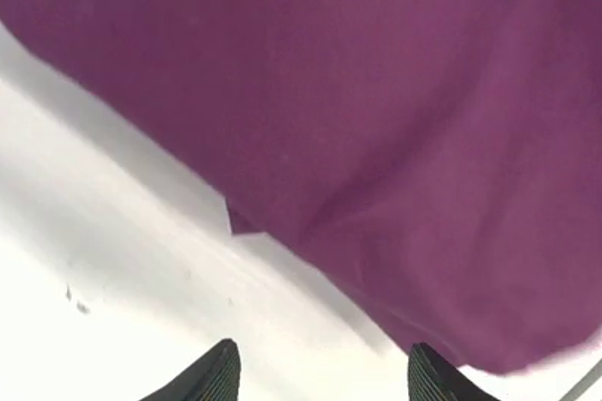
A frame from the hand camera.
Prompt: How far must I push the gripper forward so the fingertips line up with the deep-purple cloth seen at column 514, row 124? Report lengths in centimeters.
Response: 9.3 cm.

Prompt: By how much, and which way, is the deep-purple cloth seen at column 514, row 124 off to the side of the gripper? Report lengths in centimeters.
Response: Right by 6.7 cm.

